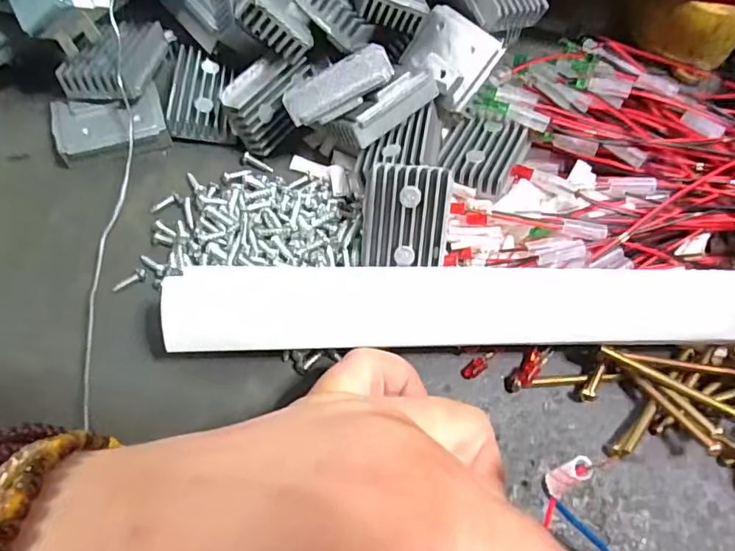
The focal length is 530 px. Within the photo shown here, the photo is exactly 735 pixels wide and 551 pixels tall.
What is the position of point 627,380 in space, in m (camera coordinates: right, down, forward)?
(0.102, 0.041, 0.208)

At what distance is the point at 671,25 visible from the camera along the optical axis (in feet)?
0.891

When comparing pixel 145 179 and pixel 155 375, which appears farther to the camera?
pixel 145 179

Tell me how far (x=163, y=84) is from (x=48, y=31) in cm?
4.7

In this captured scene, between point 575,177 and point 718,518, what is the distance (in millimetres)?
141

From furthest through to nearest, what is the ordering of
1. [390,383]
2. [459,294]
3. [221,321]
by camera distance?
1. [459,294]
2. [221,321]
3. [390,383]

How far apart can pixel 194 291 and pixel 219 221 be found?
0.046m

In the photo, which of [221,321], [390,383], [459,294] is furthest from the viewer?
[459,294]

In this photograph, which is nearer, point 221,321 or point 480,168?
point 221,321

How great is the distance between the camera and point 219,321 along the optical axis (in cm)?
19.1

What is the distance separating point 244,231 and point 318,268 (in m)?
0.036

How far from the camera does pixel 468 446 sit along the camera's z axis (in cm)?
15.0

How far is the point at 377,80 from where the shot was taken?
21.1 centimetres

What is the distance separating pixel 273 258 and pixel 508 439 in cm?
11.5

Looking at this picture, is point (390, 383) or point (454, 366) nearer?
point (390, 383)

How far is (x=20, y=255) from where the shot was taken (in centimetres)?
21.5

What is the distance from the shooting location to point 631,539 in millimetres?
183

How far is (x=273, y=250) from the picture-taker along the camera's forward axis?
0.705 feet

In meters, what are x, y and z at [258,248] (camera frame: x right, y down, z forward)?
(-0.045, -0.011, 0.216)

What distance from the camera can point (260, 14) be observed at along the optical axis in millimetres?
212

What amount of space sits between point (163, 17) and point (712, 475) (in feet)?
0.979

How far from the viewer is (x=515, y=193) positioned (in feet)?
0.724

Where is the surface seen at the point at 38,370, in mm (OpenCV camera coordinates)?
(-125, 36, 200)
